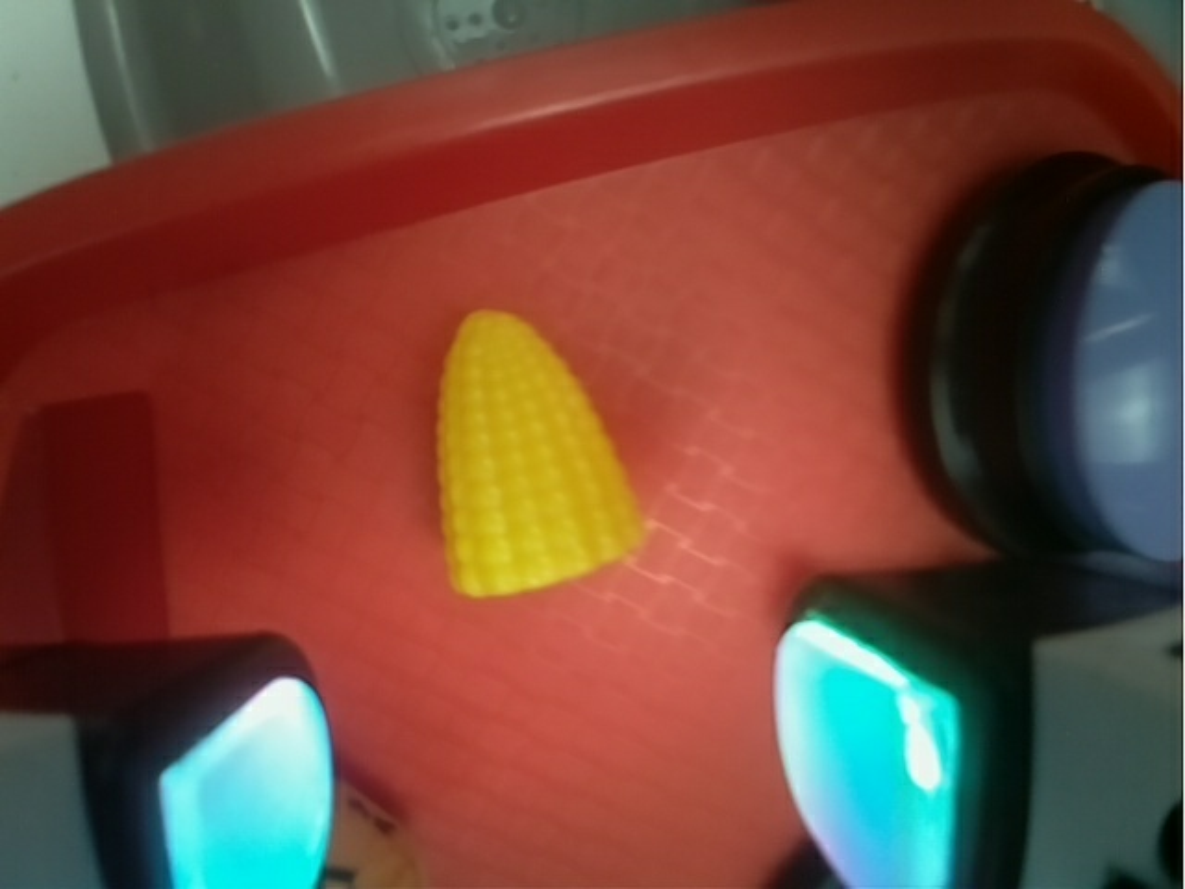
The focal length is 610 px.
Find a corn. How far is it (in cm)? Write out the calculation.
Pixel: (528, 463)
Edges: (473, 314), (558, 584)
Size in the image = √((558 - 473)² + (584 - 314)²) = 283 px
Real size ≈ 4.3 cm
Depth = focal length × real size / size in the image = 610 × 4.3 / 283 = 9.3 cm
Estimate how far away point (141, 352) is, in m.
0.100
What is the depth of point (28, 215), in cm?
8.1
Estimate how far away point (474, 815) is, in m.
0.121
